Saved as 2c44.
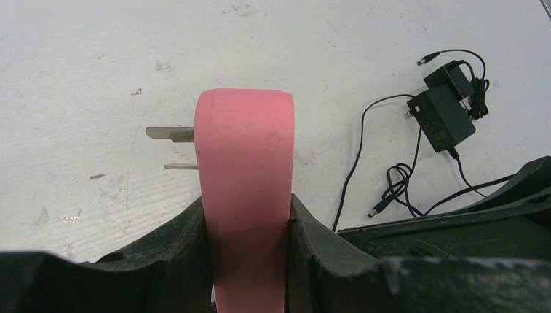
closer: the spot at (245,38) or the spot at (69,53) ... the spot at (69,53)
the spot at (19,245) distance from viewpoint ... 25.1 cm
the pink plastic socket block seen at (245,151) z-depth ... 9.3 cm
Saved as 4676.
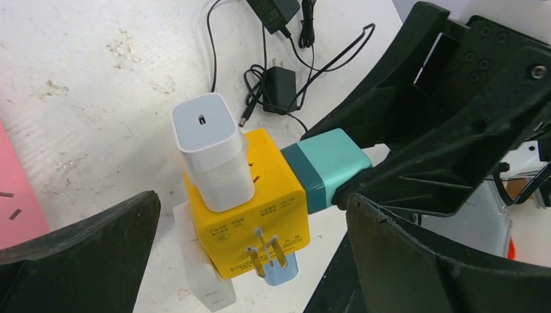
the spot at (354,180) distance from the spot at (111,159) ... 20.3 cm
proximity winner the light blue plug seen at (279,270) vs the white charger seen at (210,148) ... the white charger
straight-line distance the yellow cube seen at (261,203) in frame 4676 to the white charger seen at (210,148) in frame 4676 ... 4.4 cm
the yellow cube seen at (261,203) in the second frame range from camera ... 15.9 cm
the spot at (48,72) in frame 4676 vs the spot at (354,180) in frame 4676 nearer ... the spot at (354,180) in frame 4676
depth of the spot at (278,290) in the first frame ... 12.6 cm
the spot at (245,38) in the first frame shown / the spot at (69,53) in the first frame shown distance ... 18.2 cm
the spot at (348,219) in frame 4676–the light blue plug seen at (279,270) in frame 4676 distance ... 7.6 cm
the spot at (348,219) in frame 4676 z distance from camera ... 14.6 cm
